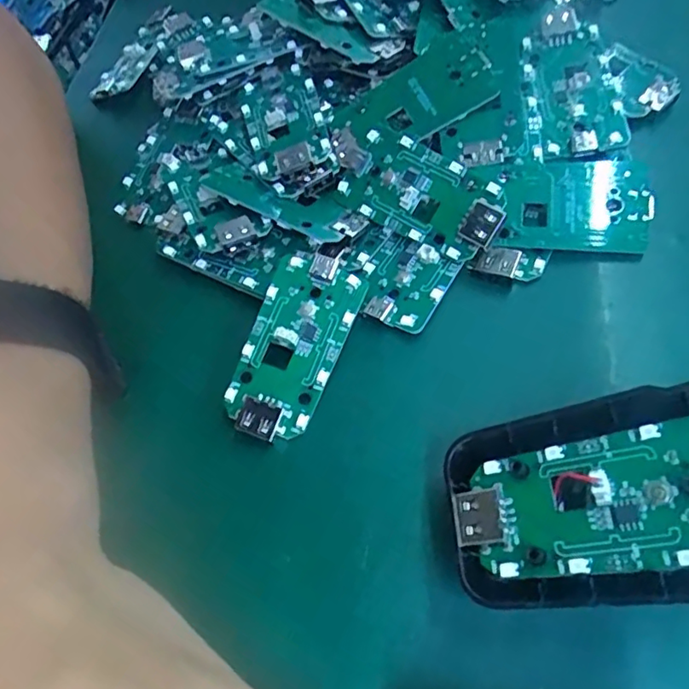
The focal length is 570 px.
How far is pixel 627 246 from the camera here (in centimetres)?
19.2

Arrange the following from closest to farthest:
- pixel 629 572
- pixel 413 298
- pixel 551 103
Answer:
pixel 629 572
pixel 413 298
pixel 551 103

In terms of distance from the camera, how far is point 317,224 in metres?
0.208

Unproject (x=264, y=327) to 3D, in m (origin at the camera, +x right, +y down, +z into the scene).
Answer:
(-0.027, -0.006, 0.195)

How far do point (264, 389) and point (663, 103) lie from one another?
0.186 metres

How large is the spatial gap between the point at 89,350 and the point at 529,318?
146 mm

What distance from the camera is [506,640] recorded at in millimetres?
147

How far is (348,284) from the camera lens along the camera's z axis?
0.198 metres

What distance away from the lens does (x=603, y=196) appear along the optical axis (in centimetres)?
19.3

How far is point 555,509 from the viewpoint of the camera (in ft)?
0.453

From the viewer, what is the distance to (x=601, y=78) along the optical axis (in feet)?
0.724

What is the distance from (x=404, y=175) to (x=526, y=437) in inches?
4.25

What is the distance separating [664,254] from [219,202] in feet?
0.531

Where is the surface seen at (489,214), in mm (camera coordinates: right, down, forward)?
(48, -43, 191)

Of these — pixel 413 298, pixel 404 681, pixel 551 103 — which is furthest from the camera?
pixel 551 103

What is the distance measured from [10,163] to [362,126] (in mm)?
137

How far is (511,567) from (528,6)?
22.6 centimetres

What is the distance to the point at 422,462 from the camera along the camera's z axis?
175 mm

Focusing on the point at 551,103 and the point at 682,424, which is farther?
the point at 551,103

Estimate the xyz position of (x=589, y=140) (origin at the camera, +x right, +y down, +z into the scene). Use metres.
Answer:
(0.088, -0.074, 0.206)

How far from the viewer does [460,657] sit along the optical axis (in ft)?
0.481

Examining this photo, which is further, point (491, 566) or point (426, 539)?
point (426, 539)
